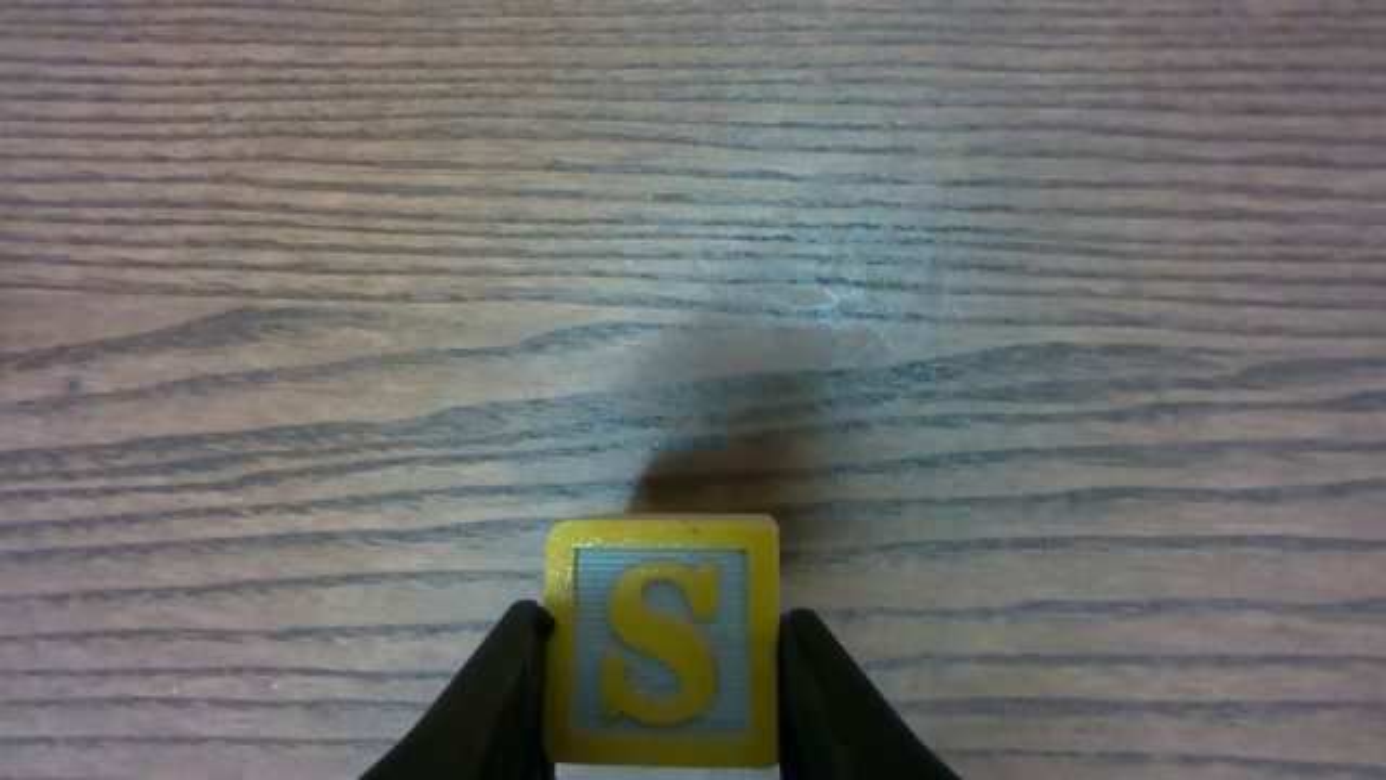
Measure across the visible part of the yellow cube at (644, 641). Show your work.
True size ≈ 2.8 cm
Edges: (548, 641), (776, 641)
Apparent size = 776 - 548 = 228 px
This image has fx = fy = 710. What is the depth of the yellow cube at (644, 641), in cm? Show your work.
Distance = focal length · true size / apparent size = 710 · 2.8 / 228 = 8.7 cm
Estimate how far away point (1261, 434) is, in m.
0.128
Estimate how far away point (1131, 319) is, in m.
0.130
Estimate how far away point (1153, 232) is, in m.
0.131
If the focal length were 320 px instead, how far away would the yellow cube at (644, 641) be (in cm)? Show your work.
Distance = focal length · true size / apparent size = 320 · 2.8 / 228 = 3.9 cm
